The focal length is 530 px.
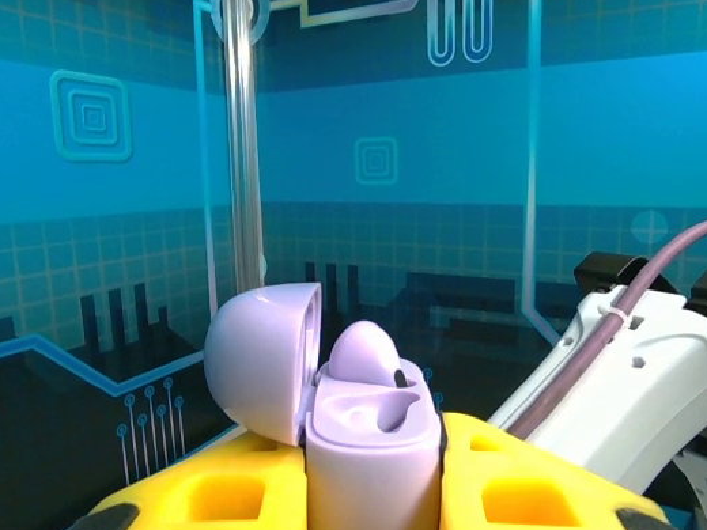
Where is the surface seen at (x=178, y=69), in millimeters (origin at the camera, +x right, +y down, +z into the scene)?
(-275, -308, 833)

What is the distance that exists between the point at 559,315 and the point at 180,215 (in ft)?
1.978

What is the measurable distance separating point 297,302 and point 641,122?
28.03 inches

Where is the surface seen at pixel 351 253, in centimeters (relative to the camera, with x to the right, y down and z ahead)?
(-0.3, -2.0, 89.4)

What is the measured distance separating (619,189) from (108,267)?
2.319 feet

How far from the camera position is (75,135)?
0.696m

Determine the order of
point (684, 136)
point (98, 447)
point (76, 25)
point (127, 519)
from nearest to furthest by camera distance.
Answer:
point (127, 519) < point (684, 136) < point (76, 25) < point (98, 447)

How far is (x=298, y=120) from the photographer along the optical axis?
89.7cm

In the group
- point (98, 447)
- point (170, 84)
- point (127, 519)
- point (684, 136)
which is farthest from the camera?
point (170, 84)

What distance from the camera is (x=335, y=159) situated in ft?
2.879

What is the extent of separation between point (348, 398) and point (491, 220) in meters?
0.725

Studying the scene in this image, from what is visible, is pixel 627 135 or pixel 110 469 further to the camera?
pixel 110 469

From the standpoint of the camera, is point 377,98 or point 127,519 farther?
point 377,98

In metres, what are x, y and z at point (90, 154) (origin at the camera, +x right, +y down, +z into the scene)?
(-0.355, -0.150, 0.716)

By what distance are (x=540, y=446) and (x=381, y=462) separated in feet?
0.488

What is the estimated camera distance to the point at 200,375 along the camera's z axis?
36.25 inches

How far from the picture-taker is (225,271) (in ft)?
3.133

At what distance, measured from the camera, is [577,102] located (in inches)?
27.10

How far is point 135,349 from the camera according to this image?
80.1 centimetres

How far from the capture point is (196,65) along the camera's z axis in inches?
33.89

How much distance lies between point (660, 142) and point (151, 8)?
0.735 m

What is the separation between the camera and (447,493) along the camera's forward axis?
0.066 meters
